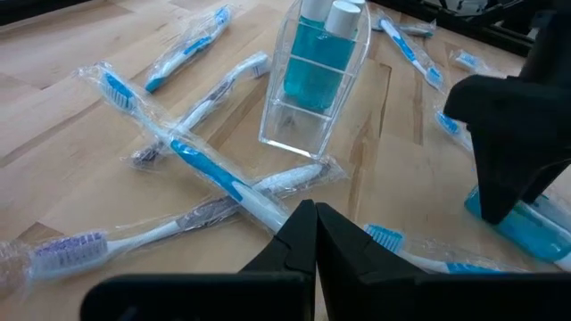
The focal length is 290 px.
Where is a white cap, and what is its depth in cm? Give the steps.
Position in the image: (343, 16)
Edge pixels: (329, 14), (357, 23)
Size in the image = √((357 - 329)² + (23 - 14)²) = 29 px
Physical size ≈ 1.7 cm
Distance from the camera = focal length · physical size / size in the image = 290 · 1.7 / 29 = 17.0 cm
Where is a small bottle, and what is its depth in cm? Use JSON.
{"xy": [314, 16], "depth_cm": 16.8}
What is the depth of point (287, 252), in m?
0.067
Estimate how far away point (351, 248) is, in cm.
7.0
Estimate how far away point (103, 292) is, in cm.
3.6
